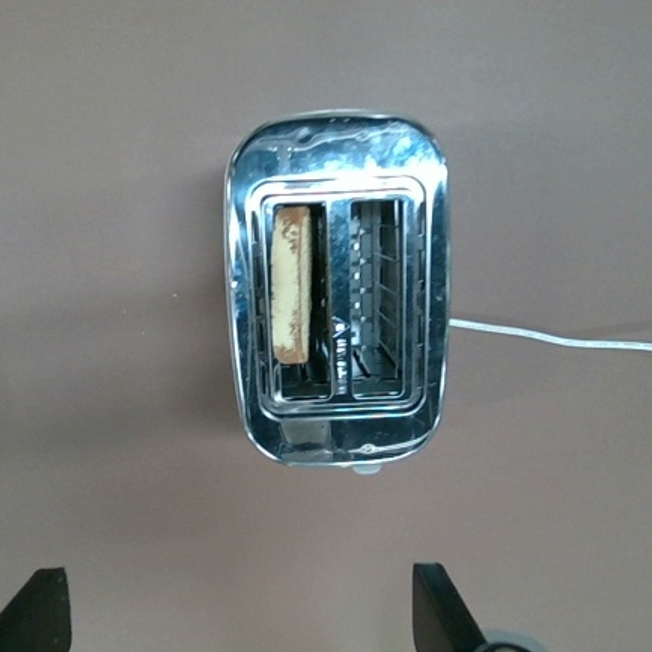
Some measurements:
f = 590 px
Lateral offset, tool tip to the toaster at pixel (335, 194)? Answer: right 4.9 centimetres
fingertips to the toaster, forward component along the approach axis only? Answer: 23.8 centimetres
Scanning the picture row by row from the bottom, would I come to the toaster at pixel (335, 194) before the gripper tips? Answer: no
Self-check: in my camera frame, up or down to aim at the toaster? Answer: up
